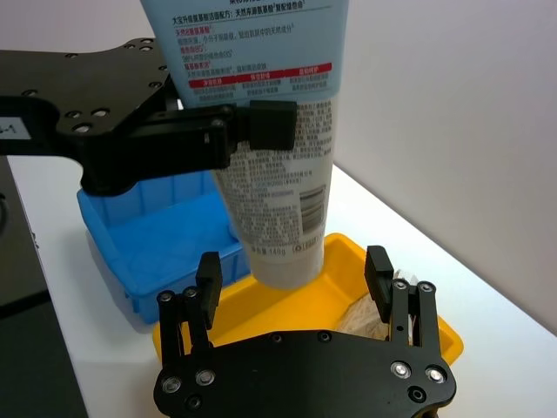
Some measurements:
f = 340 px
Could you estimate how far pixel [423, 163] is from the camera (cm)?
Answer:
I'd say 52.7 cm.
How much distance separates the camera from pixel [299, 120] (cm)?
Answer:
13.9 cm or so.
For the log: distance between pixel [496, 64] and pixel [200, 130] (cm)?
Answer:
roughly 42.7 cm
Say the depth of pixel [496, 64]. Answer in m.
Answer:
0.404 m.
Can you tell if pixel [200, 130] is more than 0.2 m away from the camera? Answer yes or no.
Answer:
No.
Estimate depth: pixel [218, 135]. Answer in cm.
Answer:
That's 12.3 cm.
